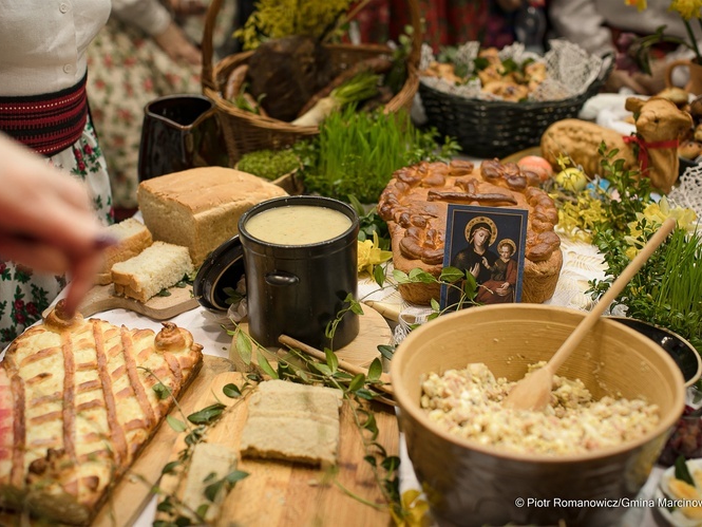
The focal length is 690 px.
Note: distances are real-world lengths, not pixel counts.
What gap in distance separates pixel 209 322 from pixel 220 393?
0.37m

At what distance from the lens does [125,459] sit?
1101mm

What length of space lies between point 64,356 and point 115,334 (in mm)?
110

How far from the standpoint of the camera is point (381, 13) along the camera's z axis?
12.0 feet

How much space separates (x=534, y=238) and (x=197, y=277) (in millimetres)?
784

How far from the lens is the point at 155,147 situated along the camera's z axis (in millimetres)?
2013

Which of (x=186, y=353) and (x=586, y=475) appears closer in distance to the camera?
(x=586, y=475)

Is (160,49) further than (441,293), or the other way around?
(160,49)

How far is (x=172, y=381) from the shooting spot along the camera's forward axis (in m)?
1.26

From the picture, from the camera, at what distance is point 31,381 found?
1.21m

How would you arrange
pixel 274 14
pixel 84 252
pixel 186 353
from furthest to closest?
pixel 274 14 > pixel 186 353 > pixel 84 252

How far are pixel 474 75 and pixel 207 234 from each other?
1.48 metres

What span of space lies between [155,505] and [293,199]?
0.68 m

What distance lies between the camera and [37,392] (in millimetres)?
1189

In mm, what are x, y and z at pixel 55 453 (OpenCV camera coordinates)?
(-444, 285, 1042)

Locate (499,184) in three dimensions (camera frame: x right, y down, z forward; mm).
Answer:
(411, -218, 1913)

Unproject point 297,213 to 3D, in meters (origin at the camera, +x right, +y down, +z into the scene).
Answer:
(-0.11, -0.10, 1.47)

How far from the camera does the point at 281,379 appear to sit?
1279 millimetres

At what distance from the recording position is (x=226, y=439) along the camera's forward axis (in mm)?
1173

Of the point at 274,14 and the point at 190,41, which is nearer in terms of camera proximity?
the point at 274,14

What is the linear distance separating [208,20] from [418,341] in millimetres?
1706

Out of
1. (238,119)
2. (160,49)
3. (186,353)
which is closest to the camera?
(186,353)

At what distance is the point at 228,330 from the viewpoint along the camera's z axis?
1488 millimetres
